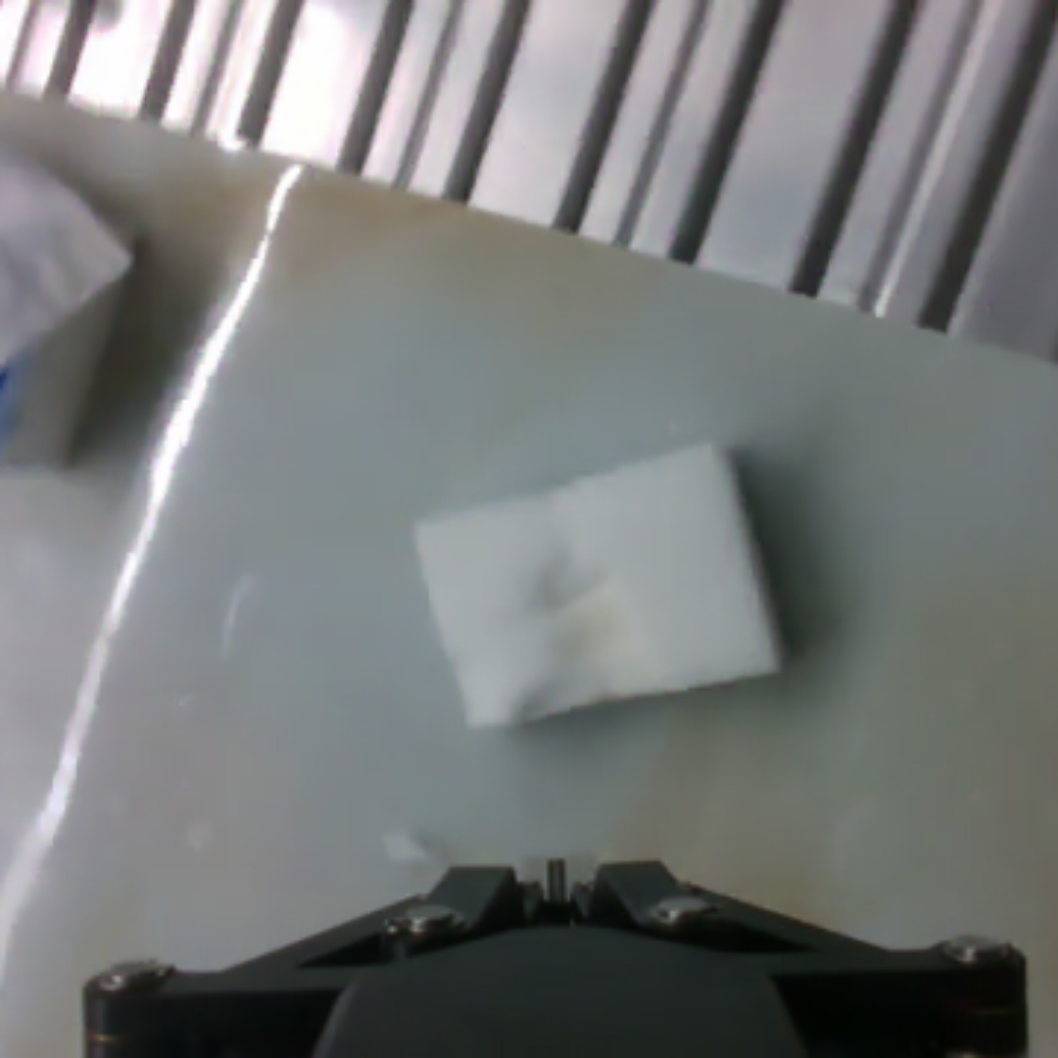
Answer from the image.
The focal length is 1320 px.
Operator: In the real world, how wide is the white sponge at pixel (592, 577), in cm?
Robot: 6.5 centimetres
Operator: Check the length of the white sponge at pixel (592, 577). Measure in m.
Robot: 0.100 metres
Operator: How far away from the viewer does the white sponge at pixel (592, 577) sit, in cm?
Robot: 39.8 centimetres
